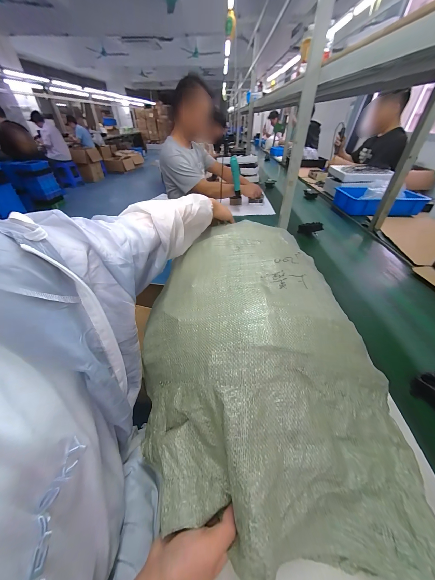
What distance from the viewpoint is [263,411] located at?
26.8cm

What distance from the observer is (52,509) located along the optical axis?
0.584ft

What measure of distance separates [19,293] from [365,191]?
1759mm

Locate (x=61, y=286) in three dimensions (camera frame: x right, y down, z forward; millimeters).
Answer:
(-167, -4, 219)

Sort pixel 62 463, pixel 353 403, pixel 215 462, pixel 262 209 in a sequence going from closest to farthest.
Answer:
pixel 62 463
pixel 215 462
pixel 353 403
pixel 262 209

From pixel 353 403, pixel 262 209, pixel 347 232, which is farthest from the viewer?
pixel 262 209

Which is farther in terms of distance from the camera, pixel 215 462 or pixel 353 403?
pixel 353 403

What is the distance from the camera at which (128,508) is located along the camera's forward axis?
337 mm

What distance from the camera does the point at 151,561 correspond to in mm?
233

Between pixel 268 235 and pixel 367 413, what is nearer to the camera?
pixel 367 413

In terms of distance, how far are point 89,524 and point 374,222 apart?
1.445m

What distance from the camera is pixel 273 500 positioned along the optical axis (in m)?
0.231

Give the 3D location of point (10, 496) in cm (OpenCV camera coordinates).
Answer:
(-14.4, 14.3, 14.2)

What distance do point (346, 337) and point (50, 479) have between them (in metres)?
0.396

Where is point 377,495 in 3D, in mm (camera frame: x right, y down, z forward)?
(219, 282, 279)

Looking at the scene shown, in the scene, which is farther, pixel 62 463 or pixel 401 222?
pixel 401 222

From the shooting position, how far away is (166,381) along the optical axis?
1.124ft

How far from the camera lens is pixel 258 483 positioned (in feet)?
0.744

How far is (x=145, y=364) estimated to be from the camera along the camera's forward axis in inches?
15.01

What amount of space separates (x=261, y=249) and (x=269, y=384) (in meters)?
0.307

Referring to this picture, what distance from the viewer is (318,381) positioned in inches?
11.84

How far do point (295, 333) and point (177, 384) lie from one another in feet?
0.646

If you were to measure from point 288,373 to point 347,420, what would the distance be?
124 mm
